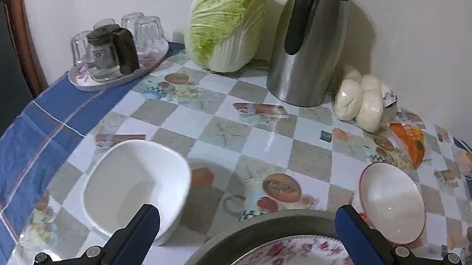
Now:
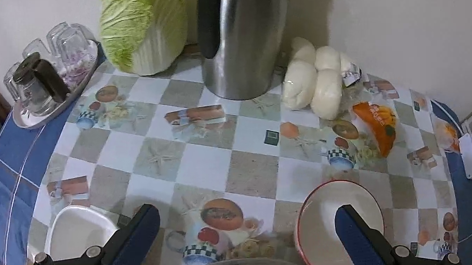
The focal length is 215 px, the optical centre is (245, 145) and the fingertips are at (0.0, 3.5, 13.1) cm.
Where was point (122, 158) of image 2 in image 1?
[189, 126]
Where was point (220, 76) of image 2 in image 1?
[285, 82]
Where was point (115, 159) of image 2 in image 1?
[181, 126]
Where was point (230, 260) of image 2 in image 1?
[295, 211]
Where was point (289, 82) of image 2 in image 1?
[342, 93]
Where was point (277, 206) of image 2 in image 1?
[331, 189]
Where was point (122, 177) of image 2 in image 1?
[186, 141]
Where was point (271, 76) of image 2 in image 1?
[324, 93]
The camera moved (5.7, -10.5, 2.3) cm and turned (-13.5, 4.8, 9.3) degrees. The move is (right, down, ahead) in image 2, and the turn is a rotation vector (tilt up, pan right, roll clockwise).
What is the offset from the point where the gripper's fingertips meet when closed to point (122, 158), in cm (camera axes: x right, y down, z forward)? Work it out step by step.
Same point in image 1: (189, 126)
Lens distortion: noticeable, but triangulation still works here
Without the rotation = (189, 126) rotated by (13.5, -4.8, -9.3) degrees = (159, 84)
Shift in y = 84 - 158 = -74 px
Pixels from centre = 84 - 145 = -61 px
Depth = (focal length · move down - pixels from centre · move ahead) / shift = (215 · (-10.5) - (-61) · 2.3) / (-74) = (-2257.5 - (-140.3)) / (-74) = -2117.2 / (-74) = 28.6 cm
Right of the camera ≈ -18.6 cm
Down from the camera ≈ 1.8 cm
From the fingertips = (right, down, depth) - fingertips = (-18.6, 1.8, 28.6) - (0.0, 3.5, 13.1) = (-18.6, -1.7, 15.5) cm
Between the fingers? no
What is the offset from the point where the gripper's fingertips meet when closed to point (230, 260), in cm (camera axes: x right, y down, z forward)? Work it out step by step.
Same point in image 1: (295, 211)
Lens distortion: too large to triangulate
Depth ≈ 18.6 cm
Right of the camera ≈ -1.5 cm
Down from the camera ≈ 11.1 cm
From the fingertips = (right, down, depth) - fingertips = (-1.5, 11.1, 18.6) - (0.0, 3.5, 13.1) = (-1.5, 7.6, 5.5) cm
Between the fingers? no
